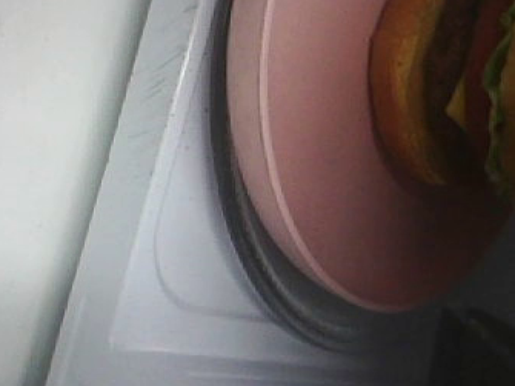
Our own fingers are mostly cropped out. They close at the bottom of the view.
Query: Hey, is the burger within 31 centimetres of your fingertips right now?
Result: Yes
